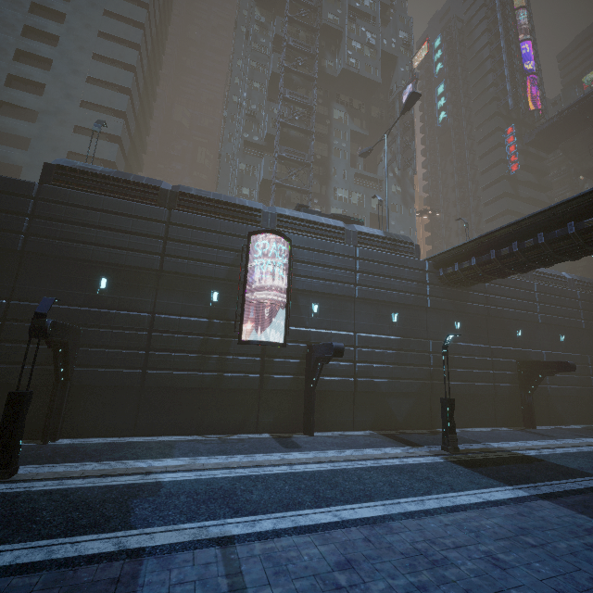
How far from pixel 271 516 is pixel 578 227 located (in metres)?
18.0

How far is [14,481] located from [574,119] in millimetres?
68628

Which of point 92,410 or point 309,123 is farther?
point 309,123

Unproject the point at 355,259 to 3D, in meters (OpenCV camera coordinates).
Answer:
(4.07, -2.53, 20.53)

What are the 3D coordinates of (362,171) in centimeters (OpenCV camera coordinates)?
(907, -1706, 4059)

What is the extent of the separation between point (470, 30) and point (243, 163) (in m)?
57.8

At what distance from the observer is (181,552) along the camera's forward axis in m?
5.94

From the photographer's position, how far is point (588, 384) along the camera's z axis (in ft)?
85.5

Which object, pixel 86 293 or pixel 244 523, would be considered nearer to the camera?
pixel 244 523

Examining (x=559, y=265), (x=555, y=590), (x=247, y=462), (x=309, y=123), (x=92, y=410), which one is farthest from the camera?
(x=559, y=265)

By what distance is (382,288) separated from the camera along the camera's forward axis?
20.6 metres

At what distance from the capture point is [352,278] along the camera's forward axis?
65.3 feet

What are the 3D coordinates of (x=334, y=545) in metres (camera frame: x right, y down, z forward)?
(0.84, 5.41, 6.45)

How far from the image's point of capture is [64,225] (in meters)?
14.8

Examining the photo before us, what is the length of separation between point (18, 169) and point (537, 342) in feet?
159

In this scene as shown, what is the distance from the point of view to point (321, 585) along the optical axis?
526 cm

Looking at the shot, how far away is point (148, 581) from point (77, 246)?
48.5 ft

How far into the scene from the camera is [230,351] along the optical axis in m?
16.3

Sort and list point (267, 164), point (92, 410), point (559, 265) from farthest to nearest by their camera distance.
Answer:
point (559, 265) → point (267, 164) → point (92, 410)

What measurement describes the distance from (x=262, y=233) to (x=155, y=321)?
7537mm

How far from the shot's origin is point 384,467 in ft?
38.4

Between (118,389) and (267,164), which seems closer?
(118,389)

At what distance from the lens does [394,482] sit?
33.5 ft
